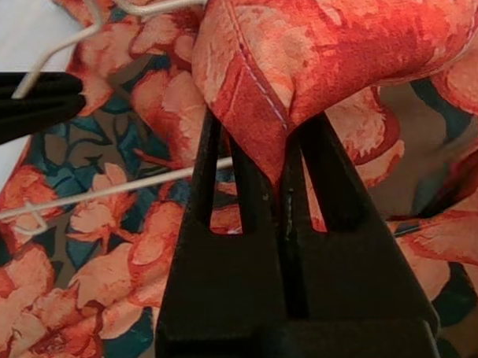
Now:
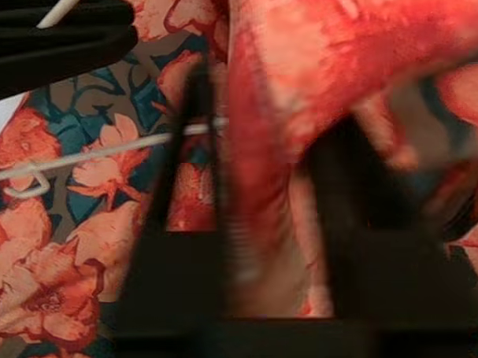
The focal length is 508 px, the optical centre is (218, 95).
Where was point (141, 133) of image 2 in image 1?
[129, 178]
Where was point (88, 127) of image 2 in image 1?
[81, 178]
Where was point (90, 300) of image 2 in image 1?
[92, 338]
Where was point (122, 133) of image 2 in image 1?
[112, 180]
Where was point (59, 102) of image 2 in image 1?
[54, 157]
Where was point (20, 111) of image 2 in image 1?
[19, 168]
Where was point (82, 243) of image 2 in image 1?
[82, 286]
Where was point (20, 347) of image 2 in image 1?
out of view
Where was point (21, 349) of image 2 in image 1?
out of view
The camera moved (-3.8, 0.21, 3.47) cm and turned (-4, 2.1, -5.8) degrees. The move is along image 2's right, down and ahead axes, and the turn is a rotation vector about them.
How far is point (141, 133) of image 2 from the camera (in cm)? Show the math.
Same point in image 1: (129, 178)
Lens distortion: small
Corrected for the turn = (129, 178) rotated by (4, -2.1, 5.8) degrees = (104, 132)
Parallax in x = 104 - 141 = -37 px
Pixels from centre = 104 - 218 = -114 px
Depth = (focal length * move right - pixels from centre * move ahead) / parallax = (508 * (-3.8) - (-114) * 3.47) / (-37) = (-1930.4 - (-395.58)) / (-37) = -1534.82 / (-37) = 41.5 cm
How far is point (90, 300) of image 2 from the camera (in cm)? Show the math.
Same point in image 1: (92, 338)
Lens distortion: small
Corrected for the turn = (92, 338) rotated by (4, -2.1, 5.8) degrees = (54, 284)
Parallax in x = 54 - 90 = -36 px
Pixels from centre = 54 - 218 = -164 px
Depth = (focal length * move right - pixels from centre * move ahead) / parallax = (508 * (-3.8) - (-164) * 3.47) / (-36) = (-1930.4 - (-569.08)) / (-36) = -1361.32 / (-36) = 37.8 cm
